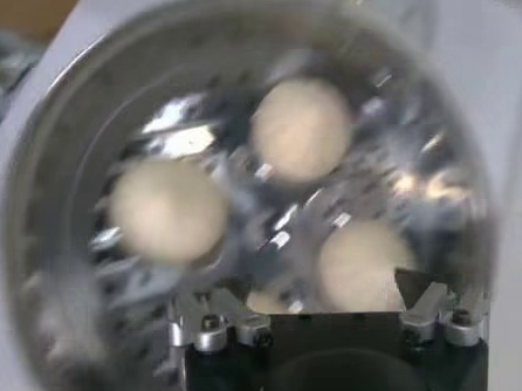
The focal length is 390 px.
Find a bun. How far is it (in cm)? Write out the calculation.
Pixel: (363, 265)
Opposite edges: (318, 265), (410, 265)
Span in pixels = 410 − 318 = 92 px
Physical span ≈ 6.9 cm
Depth = focal length × physical span ÷ span in pixels = 390 × 6.9 ÷ 92 = 29.2 cm
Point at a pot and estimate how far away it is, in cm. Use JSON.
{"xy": [55, 150], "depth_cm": 22.7}
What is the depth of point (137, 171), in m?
0.25
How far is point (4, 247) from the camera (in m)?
0.19
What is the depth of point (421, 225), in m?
0.32
